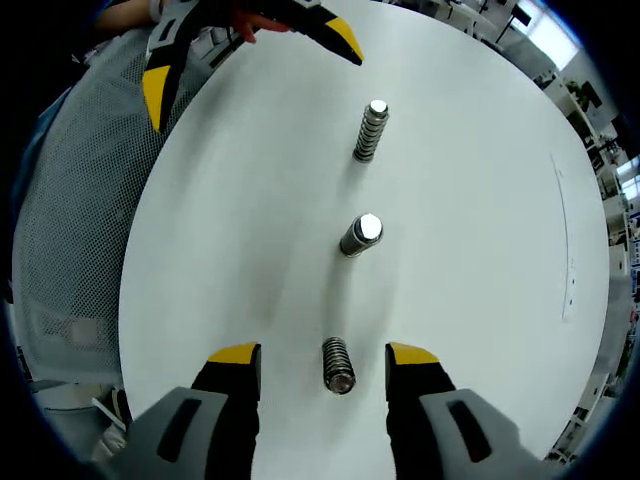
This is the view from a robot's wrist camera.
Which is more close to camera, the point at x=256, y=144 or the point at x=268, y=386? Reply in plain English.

The point at x=268, y=386 is nearer.

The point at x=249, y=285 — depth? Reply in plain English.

14.7 cm.

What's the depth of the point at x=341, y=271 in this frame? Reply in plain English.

Maybe 15.0 cm.

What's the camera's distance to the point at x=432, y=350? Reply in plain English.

About 14.1 cm from the camera.

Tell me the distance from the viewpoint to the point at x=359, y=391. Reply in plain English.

Its depth is about 13.6 cm.

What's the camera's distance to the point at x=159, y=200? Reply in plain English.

About 15.6 cm from the camera.

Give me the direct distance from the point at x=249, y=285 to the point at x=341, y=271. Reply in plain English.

It's about 6.8 cm.

